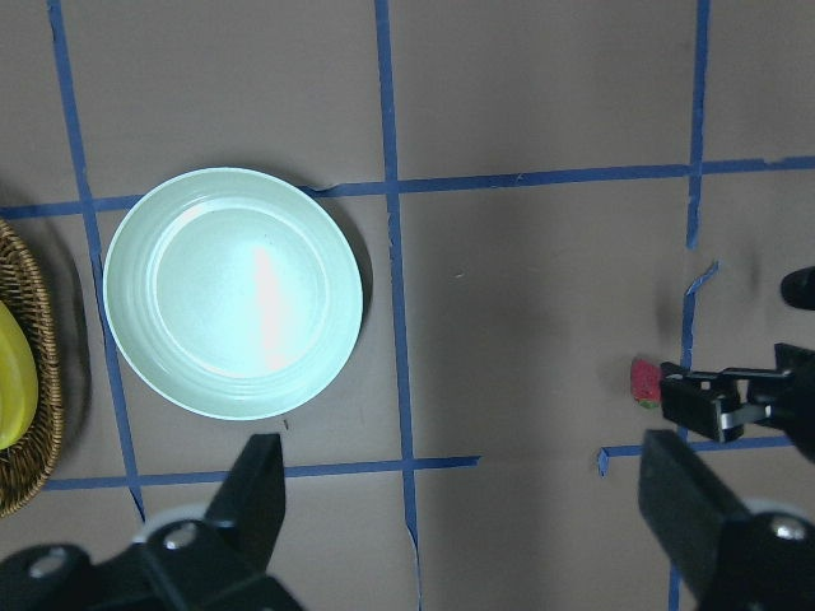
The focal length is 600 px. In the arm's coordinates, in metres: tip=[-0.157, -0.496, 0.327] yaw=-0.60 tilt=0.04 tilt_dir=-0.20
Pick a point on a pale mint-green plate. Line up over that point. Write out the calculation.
Pale mint-green plate: pixel (233, 287)
Spot straight below the gripper: (426, 274)
Error right in the picture ≈ -0.154 m
Error up in the picture ≈ -0.006 m
Picture right, in the arm's axes = (cos(yaw), sin(yaw)) = (cos(-0.60), sin(-0.60)) = (0.825, -0.565)
Picture up, in the arm's axes = (-sin(yaw), cos(yaw)) = (0.565, 0.825)
Move = error right × picture right + error up × picture up = -0.154 × (0.825, -0.565) + (-0.006) × (0.565, 0.825) = (-0.130, 0.082) m
Target = tip + move = (-0.157, -0.496) + (-0.130, 0.082) = (-0.287, -0.414) m
Distance to move = √((-0.130)² + 0.082²) = 0.154 m
Lined up before the move (within 0.02 m)? 0.154 ≥ 0.02, so no
